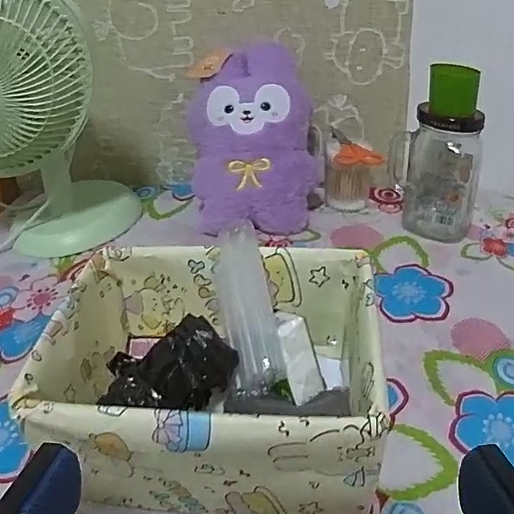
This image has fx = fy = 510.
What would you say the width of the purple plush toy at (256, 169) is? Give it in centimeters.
12.1 cm
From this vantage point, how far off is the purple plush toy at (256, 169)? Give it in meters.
0.519 m
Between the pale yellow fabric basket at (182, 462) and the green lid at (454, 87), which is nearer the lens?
the pale yellow fabric basket
